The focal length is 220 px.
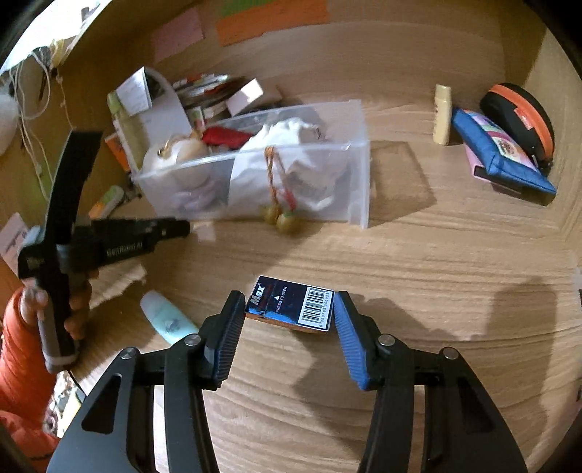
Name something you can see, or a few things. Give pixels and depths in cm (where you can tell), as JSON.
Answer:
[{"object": "mint tube", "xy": [167, 319], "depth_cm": 14.0}, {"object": "cream tube", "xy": [441, 114], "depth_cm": 24.4}, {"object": "black-and-orange round case", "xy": [521, 116]}, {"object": "blue pouch", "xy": [497, 153]}]

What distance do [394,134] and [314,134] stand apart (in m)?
0.220

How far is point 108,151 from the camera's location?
350 mm

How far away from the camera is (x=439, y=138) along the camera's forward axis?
0.278m

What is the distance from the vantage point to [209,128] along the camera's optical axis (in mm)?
242

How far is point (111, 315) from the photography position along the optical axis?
0.549ft

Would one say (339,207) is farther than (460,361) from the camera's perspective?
Yes

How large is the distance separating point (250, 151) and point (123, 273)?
0.657ft

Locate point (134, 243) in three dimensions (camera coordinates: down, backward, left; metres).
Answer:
(0.001, -0.136, 0.111)

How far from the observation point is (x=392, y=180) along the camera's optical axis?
0.757 ft

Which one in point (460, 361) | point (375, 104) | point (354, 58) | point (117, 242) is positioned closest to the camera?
point (460, 361)

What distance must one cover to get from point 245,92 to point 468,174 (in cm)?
35.4

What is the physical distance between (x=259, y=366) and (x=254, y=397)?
0.80 inches

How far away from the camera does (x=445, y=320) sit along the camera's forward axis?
113 millimetres

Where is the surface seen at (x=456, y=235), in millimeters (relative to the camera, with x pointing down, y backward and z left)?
(-5, -157, -148)

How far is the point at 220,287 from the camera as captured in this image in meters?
0.171

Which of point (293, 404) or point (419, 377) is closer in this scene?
point (419, 377)

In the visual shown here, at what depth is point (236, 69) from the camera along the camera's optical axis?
32.9 centimetres
